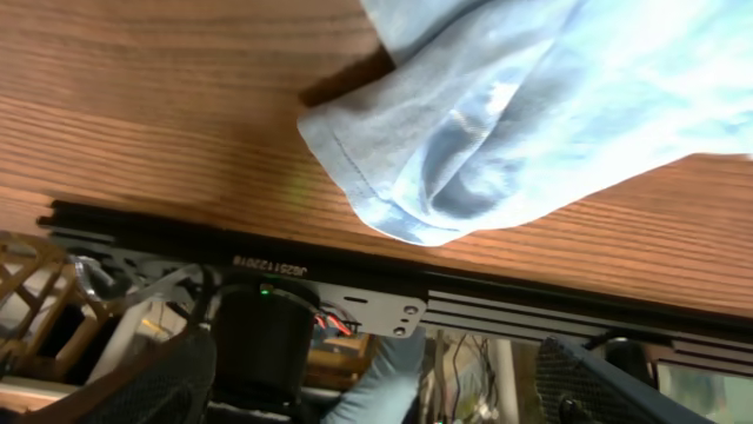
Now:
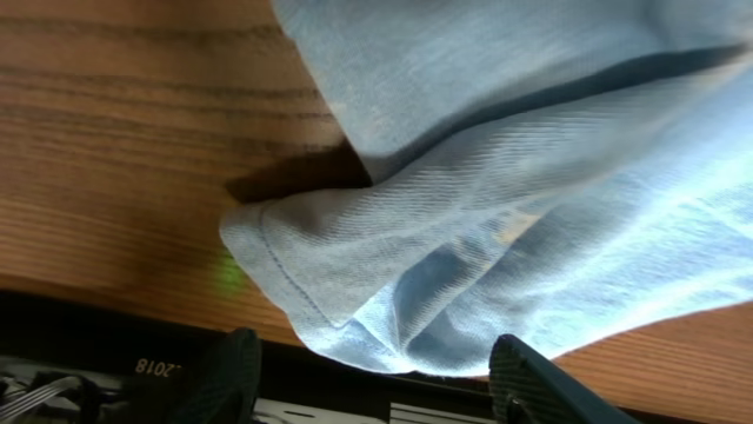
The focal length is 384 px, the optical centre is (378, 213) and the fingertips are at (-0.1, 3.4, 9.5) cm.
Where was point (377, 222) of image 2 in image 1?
[403, 93]
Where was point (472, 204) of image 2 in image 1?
[462, 70]
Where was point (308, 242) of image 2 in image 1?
[359, 118]
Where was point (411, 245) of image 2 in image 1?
[427, 111]
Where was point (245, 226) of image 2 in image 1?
[315, 117]
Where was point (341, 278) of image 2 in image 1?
[382, 147]
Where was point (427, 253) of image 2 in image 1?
[440, 123]
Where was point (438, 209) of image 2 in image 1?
[441, 76]
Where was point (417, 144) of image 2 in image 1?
[425, 36]
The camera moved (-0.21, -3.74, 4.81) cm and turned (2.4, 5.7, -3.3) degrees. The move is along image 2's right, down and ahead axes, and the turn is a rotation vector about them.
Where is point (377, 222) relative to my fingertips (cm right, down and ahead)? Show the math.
In image 1: (403, 93)
Lens distortion: small
With the camera's turn undone = (403, 93) rotated by (-2.4, -5.7, 3.3) degrees = (371, 111)
Shift in y = 111 - 222 = -111 px
Pixels from centre = 111 - 213 = -102 px
Depth = (focal length * move down - pixels from centre * move ahead) / shift = (384 * (-3.74) - (-102) * 4.81) / (-111) = (-1436.16 - (-490.62)) / (-111) = -945.54 / (-111) = 8.5 cm
Right of the camera = (x - centre x) * depth / focal length = (377 - 378) * 8.5 / 384 = 0.0 cm
Down from the camera = (y - centre y) * depth / focal length = (222 - 213) * 8.5 / 384 = 0.2 cm
From the fingertips = (right, down, depth) - fingertips = (0.0, 0.2, 8.5) - (-0.1, 3.4, 9.5) = (0.1, -3.2, -1.0) cm
Between the fingers? no
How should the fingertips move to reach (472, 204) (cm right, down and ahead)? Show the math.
In image 1: (462, 70)
Lens distortion: small
With the camera's turn undone = (462, 70) rotated by (-2.4, -5.7, 3.3) degrees = (429, 94)
Shift in y = 94 - 204 = -110 px
Pixels from centre = 94 - 213 = -119 px
Depth = (focal length * move down - pixels from centre * move ahead) / shift = (384 * (-3.74) - (-119) * 4.81) / (-110) = (-1436.16 - (-572.39)) / (-110) = -863.77 / (-110) = 7.9 cm
Right of the camera = (x - centre x) * depth / focal length = (472 - 378) * 7.9 / 384 = 1.9 cm
Down from the camera = (y - centre y) * depth / focal length = (204 - 213) * 7.9 / 384 = -0.2 cm
From the fingertips = (right, down, depth) - fingertips = (1.9, -0.2, 7.9) - (-0.1, 3.4, 9.5) = (2.0, -3.6, -1.6) cm
Between the fingers? no
